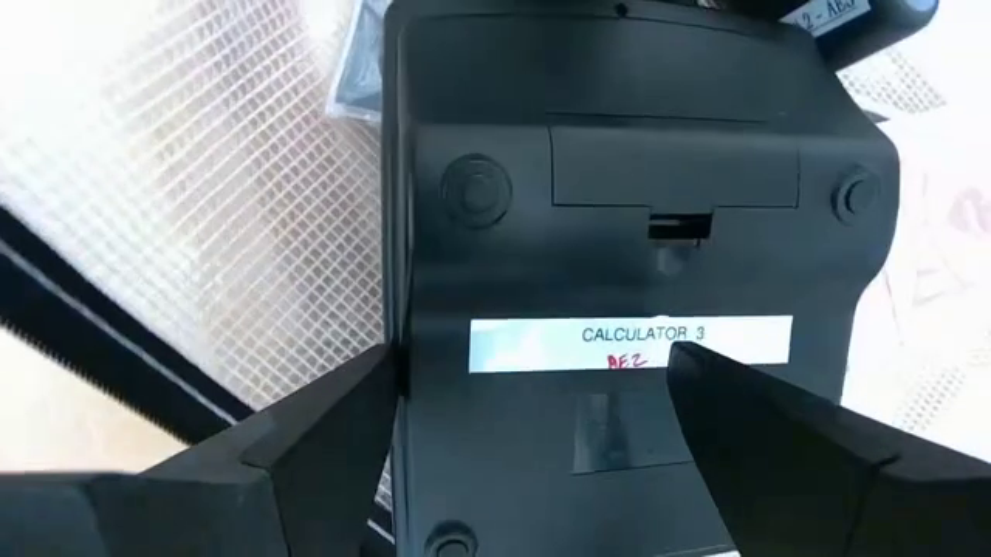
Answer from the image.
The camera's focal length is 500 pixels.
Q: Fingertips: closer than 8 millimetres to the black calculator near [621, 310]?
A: No.
